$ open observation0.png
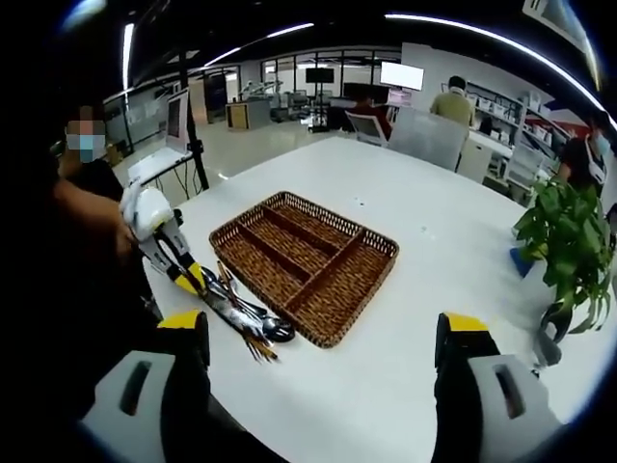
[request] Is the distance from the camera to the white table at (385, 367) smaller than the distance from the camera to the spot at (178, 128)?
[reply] Yes.
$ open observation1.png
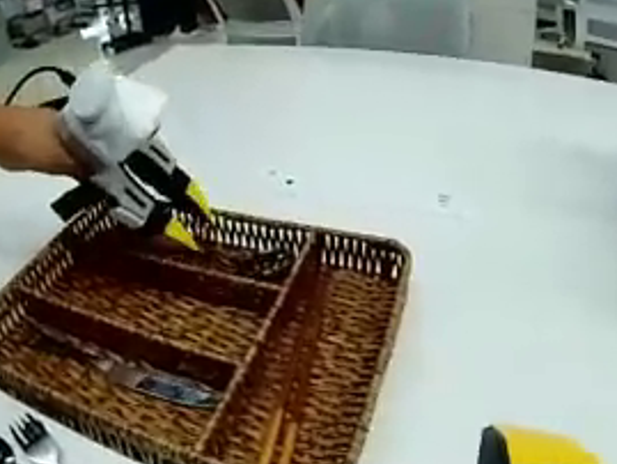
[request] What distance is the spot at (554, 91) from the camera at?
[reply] Roughly 995 millimeters from the viewpoint.
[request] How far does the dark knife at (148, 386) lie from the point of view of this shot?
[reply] Estimated at 371 millimeters.
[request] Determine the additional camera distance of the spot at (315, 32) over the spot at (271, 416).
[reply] Depth difference is 889 millimeters.
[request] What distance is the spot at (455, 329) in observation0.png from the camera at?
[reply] About 73 millimeters.
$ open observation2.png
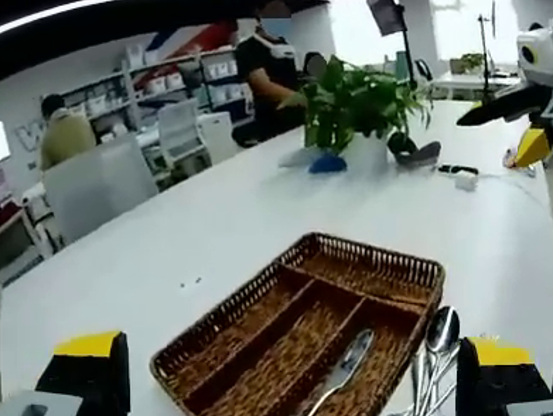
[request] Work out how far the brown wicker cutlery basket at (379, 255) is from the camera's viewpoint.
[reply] It's about 442 millimeters away.
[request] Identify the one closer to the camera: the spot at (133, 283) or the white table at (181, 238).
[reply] Going with the spot at (133, 283).
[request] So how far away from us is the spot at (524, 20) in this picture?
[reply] Somewhere near 2737 millimeters.
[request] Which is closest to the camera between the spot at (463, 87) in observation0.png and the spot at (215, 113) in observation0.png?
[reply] The spot at (463, 87) in observation0.png is nearer the lens.
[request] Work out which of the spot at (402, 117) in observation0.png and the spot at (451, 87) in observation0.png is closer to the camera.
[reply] That would be the spot at (402, 117) in observation0.png.
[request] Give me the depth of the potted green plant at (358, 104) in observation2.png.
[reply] Maybe 687 millimeters.
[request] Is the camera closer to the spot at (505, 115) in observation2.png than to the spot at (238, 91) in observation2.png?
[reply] Yes.
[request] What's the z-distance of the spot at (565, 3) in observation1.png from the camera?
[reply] That's 2466 millimeters.
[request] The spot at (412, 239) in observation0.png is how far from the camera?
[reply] Around 485 millimeters.
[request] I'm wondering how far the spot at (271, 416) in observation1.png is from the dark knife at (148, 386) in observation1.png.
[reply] Somewhere around 107 millimeters.
